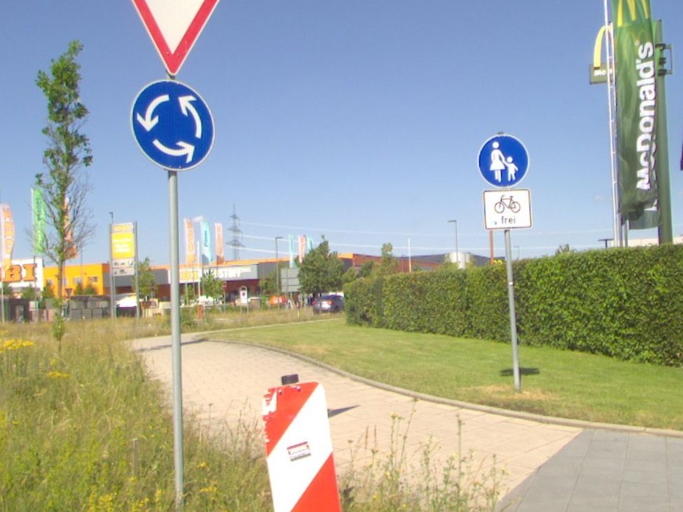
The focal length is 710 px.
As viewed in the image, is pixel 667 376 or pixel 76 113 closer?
pixel 76 113

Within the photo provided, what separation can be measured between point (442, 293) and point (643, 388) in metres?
9.15

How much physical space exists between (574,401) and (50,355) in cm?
982

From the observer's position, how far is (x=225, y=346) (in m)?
17.3

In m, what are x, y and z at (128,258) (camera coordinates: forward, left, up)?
(53.30, 15.76, -0.19)

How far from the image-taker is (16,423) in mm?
7477

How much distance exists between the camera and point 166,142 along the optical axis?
15.8ft

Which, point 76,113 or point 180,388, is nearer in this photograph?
point 76,113

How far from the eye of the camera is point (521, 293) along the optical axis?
13849 millimetres

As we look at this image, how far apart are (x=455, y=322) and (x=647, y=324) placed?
6822 millimetres

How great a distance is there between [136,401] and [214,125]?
4.14m

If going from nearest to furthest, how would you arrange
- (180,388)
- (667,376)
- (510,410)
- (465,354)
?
(510,410) → (667,376) → (180,388) → (465,354)

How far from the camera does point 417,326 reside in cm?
1914

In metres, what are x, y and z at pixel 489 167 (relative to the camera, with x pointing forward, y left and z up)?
(8.20, -1.70, 0.97)

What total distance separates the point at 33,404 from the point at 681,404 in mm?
6978

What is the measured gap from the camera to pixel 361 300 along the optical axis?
78.1ft

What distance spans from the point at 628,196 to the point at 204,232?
58.6 m

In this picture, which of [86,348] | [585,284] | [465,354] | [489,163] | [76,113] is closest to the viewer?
[76,113]

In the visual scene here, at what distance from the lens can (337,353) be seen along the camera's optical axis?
529 inches

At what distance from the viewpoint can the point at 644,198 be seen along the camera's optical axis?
2160cm

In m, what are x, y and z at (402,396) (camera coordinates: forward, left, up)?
(8.60, -0.74, -1.64)

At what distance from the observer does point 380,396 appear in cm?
866
